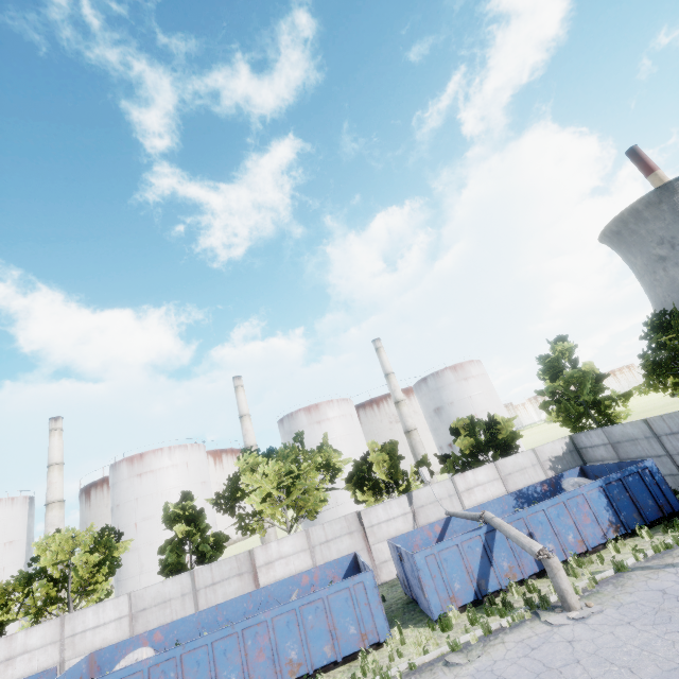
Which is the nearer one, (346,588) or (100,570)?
(346,588)

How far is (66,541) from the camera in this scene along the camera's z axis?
19750mm

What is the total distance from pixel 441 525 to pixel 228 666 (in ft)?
35.2

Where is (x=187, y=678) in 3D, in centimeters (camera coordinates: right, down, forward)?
(-487, 1085, 1087)

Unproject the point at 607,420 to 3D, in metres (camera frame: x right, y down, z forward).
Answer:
(18.22, 5.52, 23.09)

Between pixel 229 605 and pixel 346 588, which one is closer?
pixel 346 588

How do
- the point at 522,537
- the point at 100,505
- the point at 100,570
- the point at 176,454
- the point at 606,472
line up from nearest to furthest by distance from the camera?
the point at 522,537 → the point at 606,472 → the point at 100,570 → the point at 176,454 → the point at 100,505

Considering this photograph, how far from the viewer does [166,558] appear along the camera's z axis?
22594 millimetres

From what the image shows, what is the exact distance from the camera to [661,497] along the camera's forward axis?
14461mm

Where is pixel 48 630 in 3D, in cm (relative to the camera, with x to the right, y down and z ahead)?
(-1397, 1397, 1628)

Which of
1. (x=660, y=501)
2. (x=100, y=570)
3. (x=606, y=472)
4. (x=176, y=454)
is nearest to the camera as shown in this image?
(x=660, y=501)

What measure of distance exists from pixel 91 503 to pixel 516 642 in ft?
322

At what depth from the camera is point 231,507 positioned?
23.5 m

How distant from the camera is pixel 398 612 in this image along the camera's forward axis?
46.3 ft

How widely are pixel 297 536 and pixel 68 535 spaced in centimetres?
1439

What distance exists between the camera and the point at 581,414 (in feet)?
75.2

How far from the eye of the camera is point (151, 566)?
137 feet

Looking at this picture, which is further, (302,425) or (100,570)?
(302,425)

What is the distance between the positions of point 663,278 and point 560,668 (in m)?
103

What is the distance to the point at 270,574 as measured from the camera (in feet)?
59.0

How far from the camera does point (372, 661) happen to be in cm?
1013

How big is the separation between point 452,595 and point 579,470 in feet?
37.9

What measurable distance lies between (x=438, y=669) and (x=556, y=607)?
4.22 metres
